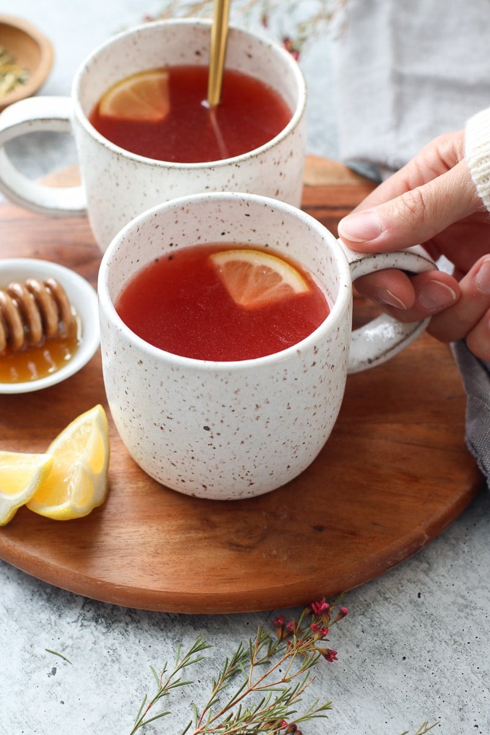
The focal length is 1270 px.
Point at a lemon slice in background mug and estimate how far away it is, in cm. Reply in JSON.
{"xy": [138, 97], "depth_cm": 54.4}
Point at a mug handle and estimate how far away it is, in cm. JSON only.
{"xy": [383, 326], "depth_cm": 50.2}
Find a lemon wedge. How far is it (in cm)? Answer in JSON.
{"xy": [76, 470], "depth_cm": 46.3}
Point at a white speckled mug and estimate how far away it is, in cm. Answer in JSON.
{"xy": [239, 396], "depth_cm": 41.8}
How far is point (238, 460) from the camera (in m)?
0.443
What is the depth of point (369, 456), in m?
0.494
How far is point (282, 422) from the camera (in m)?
0.435
